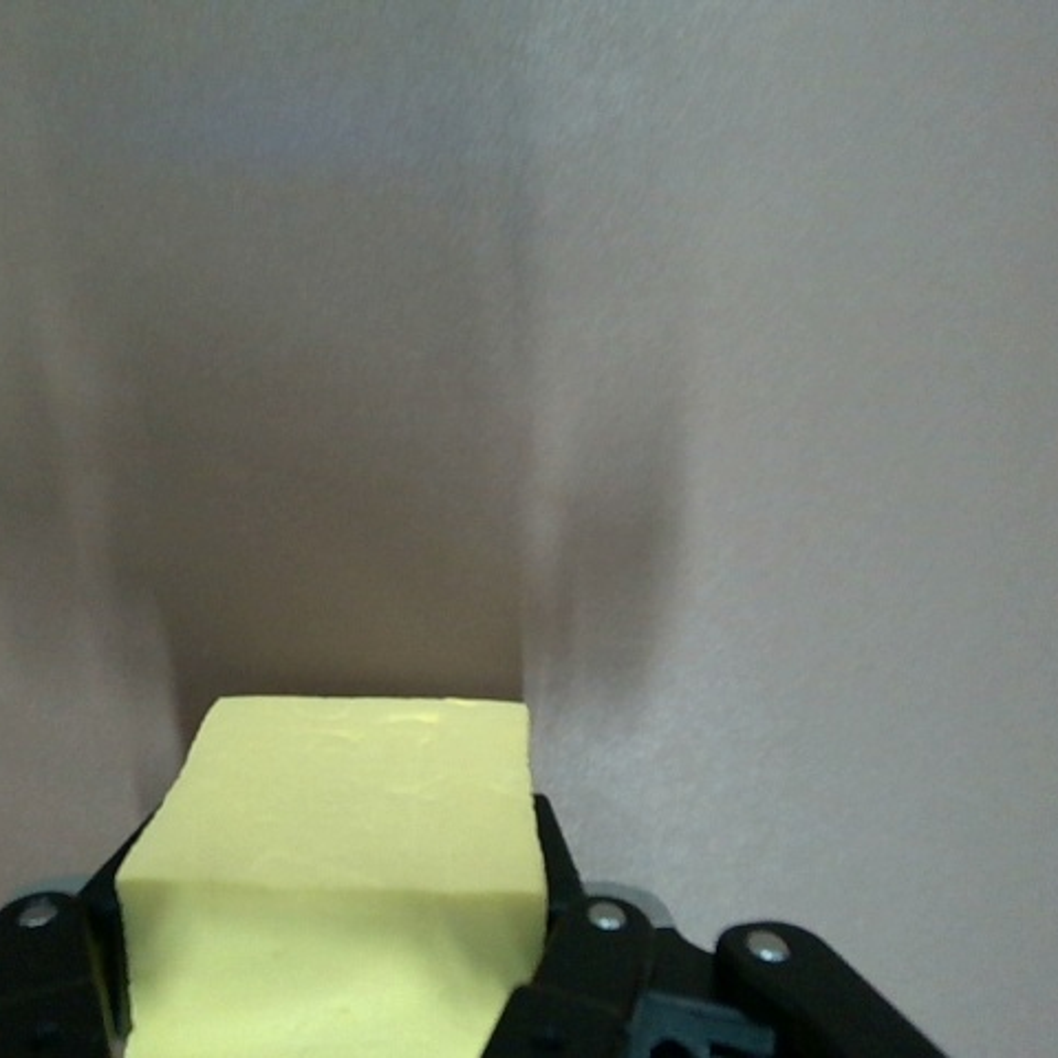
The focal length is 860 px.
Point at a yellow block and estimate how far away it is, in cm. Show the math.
Position in the image: (331, 887)
Edge pixels: (117, 877), (543, 877)
Size in pixels = 543 - 117 = 426 px
Physical size ≈ 6.0 cm
Depth = focal length · physical size / size in pixels = 860 · 6.0 / 426 = 12.1 cm
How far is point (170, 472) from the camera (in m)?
0.169
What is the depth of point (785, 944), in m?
0.105
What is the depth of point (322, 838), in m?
0.127
